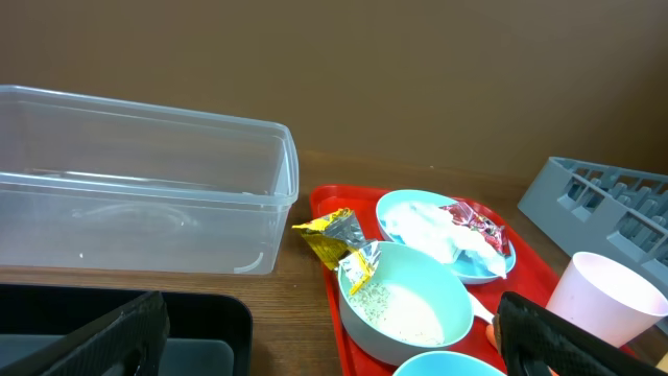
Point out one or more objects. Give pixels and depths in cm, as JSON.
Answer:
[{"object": "plate", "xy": [478, 272], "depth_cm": 38.6}, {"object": "tub", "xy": [147, 178], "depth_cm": 41.8}, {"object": "rice bowl", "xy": [407, 298], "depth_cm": 33.6}]

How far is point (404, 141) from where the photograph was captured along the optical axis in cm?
65.3

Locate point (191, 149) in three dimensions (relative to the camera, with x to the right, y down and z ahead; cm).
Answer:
(-17.3, -4.7, 40.8)

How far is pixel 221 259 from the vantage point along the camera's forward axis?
1.039 ft

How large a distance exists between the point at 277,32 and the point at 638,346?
0.61 m

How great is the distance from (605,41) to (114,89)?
0.85 meters

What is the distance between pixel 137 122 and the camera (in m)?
0.39

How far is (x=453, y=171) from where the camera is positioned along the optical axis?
0.69 metres

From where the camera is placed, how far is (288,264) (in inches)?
14.04

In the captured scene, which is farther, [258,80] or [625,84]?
[625,84]

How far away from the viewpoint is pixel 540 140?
0.70 m

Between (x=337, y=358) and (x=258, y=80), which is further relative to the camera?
(x=258, y=80)

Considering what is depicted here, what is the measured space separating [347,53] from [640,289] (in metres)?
0.48

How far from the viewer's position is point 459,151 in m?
0.68

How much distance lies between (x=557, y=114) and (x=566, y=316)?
1.647ft

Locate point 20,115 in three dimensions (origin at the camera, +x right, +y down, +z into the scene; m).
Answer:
(-0.341, -0.080, 0.363)

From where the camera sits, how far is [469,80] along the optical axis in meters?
0.61

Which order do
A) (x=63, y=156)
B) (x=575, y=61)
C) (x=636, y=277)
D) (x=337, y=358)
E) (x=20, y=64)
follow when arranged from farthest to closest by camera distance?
(x=575, y=61) → (x=20, y=64) → (x=63, y=156) → (x=636, y=277) → (x=337, y=358)
